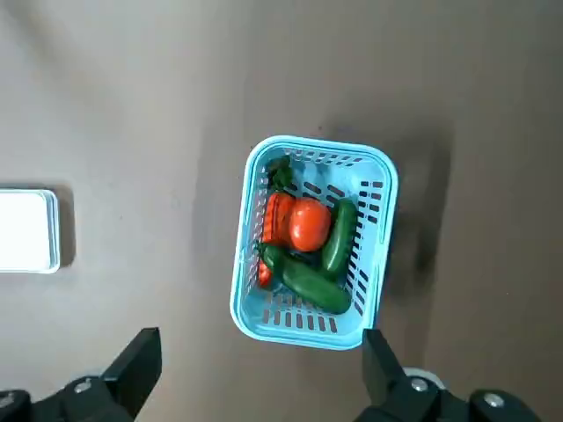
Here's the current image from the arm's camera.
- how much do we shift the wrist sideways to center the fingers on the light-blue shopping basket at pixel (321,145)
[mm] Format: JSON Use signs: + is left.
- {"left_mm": -57}
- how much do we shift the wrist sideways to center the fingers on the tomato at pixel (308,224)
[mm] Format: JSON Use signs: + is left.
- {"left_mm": -47}
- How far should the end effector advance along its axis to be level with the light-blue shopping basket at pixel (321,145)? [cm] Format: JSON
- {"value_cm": 29.5}
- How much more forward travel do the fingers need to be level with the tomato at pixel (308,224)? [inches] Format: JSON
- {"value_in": 14.7}
